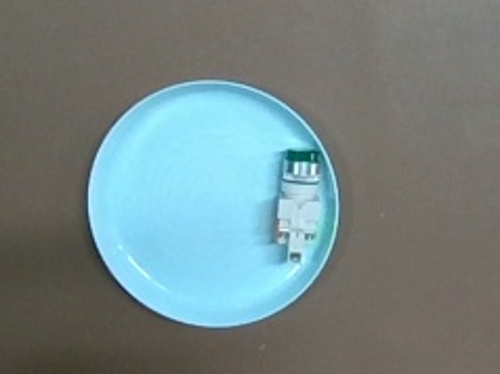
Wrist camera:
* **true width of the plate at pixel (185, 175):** 186mm.
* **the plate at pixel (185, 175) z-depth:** 609mm.
